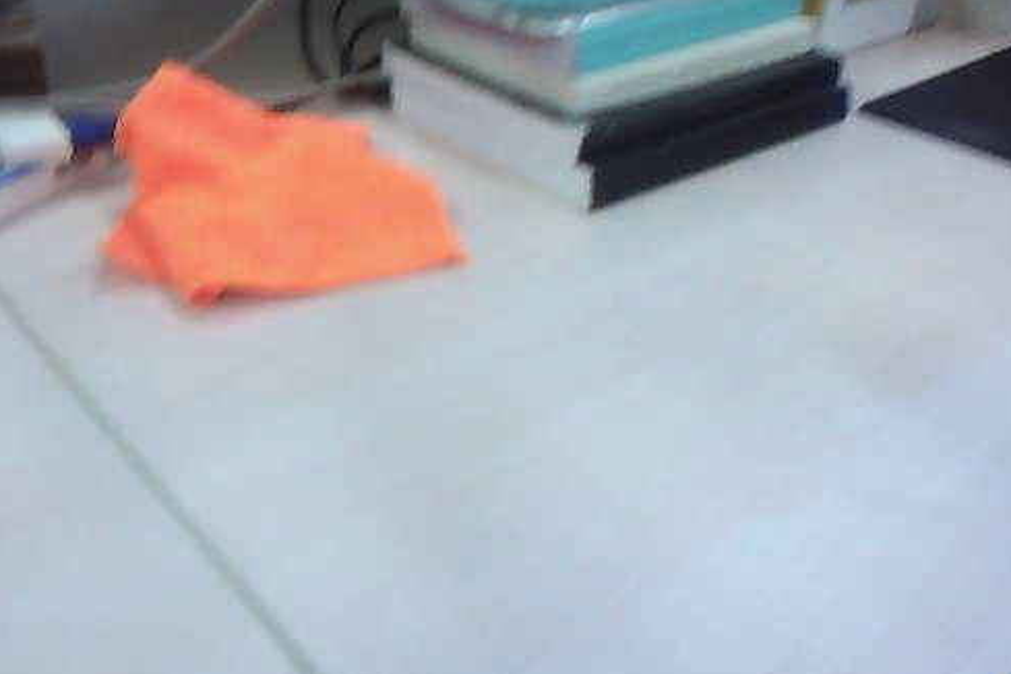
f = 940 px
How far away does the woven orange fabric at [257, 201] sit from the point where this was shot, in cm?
52.3 centimetres.
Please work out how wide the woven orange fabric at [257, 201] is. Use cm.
17.6 centimetres.
